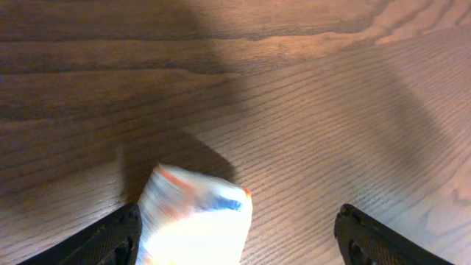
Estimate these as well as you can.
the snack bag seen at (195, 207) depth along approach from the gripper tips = 0.6 cm
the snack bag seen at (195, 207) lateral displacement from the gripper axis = left by 1.7 cm
